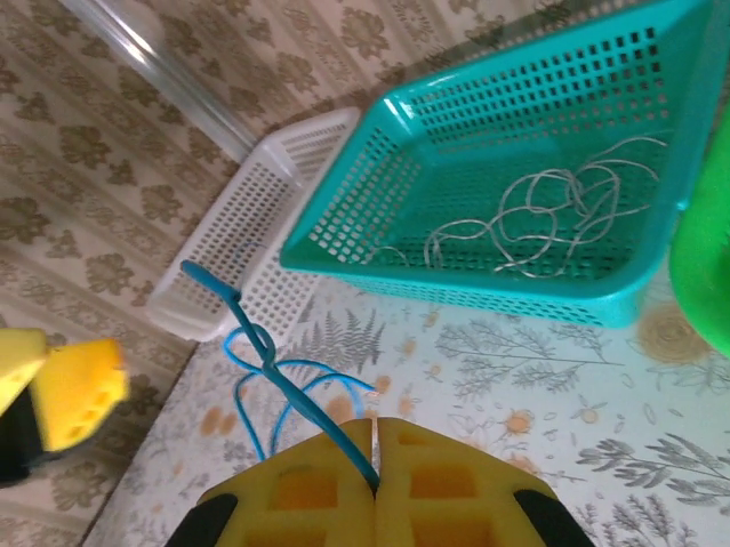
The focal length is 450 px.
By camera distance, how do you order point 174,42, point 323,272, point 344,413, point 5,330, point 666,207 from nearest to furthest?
point 5,330, point 666,207, point 323,272, point 344,413, point 174,42

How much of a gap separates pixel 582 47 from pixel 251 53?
472 mm

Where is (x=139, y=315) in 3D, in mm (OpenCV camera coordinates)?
(-361, 68, 715)

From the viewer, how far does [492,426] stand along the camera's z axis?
330mm

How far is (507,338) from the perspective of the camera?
36.4 centimetres

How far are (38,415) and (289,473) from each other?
232 millimetres

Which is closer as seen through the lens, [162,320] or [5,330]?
[5,330]

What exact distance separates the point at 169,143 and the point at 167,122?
35mm

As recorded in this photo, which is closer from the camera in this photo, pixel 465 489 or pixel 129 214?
pixel 465 489

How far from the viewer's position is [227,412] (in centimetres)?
55.1

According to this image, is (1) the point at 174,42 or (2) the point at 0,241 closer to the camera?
(2) the point at 0,241

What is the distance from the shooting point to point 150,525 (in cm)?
51.9

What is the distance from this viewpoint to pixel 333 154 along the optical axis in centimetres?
53.3

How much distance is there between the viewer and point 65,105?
2.132 ft

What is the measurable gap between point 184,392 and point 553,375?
52.4 cm

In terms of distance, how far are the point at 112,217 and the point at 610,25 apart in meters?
0.689

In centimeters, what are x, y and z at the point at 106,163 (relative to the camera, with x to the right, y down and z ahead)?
(-39.9, -17.0, 68.7)

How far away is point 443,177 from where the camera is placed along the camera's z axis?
541 mm

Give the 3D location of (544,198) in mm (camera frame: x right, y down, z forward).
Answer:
(169, -71, 418)

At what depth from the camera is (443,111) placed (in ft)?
1.647

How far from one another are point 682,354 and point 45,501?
2.557 feet

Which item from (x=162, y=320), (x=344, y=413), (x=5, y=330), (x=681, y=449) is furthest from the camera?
(x=162, y=320)

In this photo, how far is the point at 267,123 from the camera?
785 millimetres
